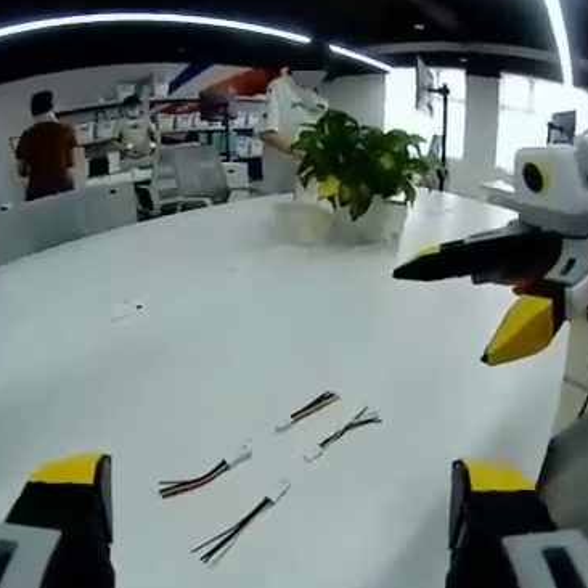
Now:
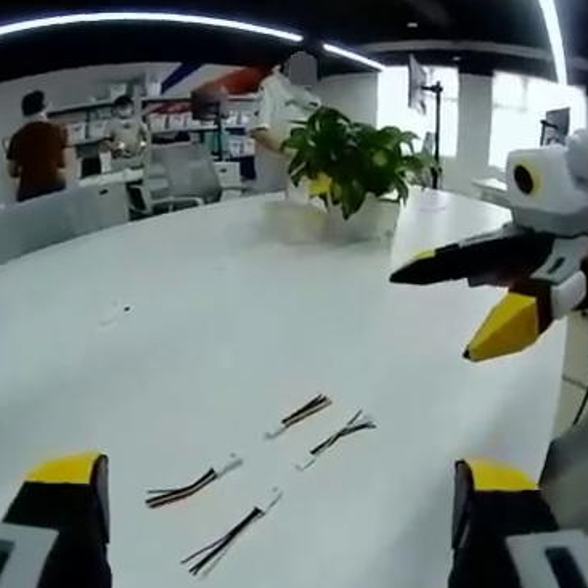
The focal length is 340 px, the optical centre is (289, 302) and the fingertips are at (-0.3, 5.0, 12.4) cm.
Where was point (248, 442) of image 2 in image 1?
[259, 434]
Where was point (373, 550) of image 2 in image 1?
[379, 541]
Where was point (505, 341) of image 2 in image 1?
[521, 344]
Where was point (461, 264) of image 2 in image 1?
[466, 261]
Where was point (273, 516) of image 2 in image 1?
[283, 507]
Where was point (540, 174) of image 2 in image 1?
[551, 172]
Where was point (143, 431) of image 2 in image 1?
[153, 426]
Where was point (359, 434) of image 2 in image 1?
[365, 428]
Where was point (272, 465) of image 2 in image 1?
[282, 457]
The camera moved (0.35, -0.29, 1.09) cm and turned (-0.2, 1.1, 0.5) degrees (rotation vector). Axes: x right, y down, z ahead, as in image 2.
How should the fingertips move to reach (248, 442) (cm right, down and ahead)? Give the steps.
Same point in image 1: (259, 434)
Lens distortion: small
With the camera's turn undone = (259, 434) rotated by (0.2, -1.1, -0.5) degrees = (254, 433)
Disparity in y = 433 − 442 = -9 px, too small to triangulate
Estimated depth ≈ 29.8 cm
Right of the camera ≈ -3.8 cm
Down from the camera ≈ 13.1 cm
From the fingertips = (right, down, depth) − fingertips = (-3.8, 13.1, 29.8) − (-0.3, 5.0, 12.4) = (-3.5, 8.1, 17.4) cm
Between the fingers? no
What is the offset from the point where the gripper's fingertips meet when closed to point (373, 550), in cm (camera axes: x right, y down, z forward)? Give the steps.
Same point in image 1: (379, 541)
Lens distortion: too large to triangulate
Estimated depth ≈ 19.9 cm
Right of the camera ≈ 6.3 cm
Down from the camera ≈ 18.5 cm
From the fingertips = (right, down, depth) − fingertips = (6.3, 18.5, 19.9) − (-0.3, 5.0, 12.4) = (6.6, 13.5, 7.5) cm
Between the fingers? no
